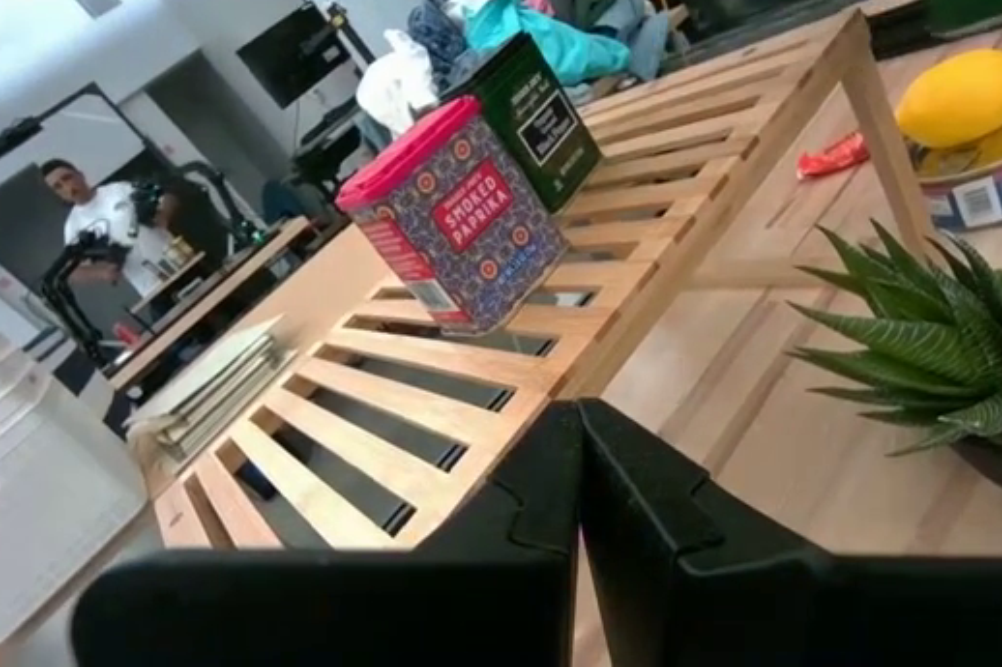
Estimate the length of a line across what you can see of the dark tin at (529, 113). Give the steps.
True span ~ 8.2 cm
Edge pixels: (485, 64), (586, 175)
Span in the image = sqrt((586 - 485)**2 + (175 - 64)**2) = 150 px
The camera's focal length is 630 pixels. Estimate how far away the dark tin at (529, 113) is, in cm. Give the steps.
Depth = focal length * true span / span in the image = 630 * 8.2 / 150 = 34.4 cm
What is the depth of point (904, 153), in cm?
34.1
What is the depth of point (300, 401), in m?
0.36
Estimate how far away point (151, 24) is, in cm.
425.2
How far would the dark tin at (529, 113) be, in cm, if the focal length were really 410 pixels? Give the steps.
Depth = focal length * true span / span in the image = 410 * 8.2 / 150 = 22.4 cm
